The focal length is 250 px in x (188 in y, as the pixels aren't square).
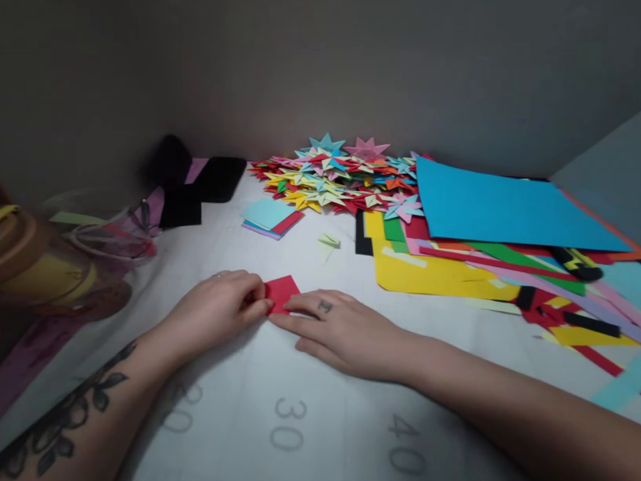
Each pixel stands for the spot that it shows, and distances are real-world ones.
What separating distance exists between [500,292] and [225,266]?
36.6cm

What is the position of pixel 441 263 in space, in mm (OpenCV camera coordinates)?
(167, 42, 370)

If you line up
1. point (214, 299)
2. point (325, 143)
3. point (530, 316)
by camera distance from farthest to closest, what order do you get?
point (325, 143) > point (530, 316) > point (214, 299)

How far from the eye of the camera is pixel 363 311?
281 millimetres

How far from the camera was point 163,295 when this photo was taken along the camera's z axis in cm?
29.1

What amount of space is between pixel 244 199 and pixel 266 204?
0.044 m

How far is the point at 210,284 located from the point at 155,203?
0.255m

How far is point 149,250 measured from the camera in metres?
0.324

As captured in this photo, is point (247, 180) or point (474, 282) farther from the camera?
point (247, 180)

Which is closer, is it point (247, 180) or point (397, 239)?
point (397, 239)

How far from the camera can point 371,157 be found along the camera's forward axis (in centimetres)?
48.9

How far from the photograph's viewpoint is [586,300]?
1.209ft

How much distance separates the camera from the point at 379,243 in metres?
0.382

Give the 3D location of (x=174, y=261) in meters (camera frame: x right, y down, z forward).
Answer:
(-0.204, 0.039, 0.329)

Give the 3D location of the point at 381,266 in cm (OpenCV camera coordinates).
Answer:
(8.3, 4.8, 36.1)

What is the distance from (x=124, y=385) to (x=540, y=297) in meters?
0.468

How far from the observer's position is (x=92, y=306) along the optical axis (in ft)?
0.778

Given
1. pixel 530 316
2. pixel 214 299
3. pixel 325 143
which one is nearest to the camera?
pixel 214 299

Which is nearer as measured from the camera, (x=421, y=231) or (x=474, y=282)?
(x=474, y=282)

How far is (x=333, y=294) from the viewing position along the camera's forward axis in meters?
0.298

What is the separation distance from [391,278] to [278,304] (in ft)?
0.513

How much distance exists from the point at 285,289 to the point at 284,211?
0.171 m

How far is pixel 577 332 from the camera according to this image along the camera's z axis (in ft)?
1.112
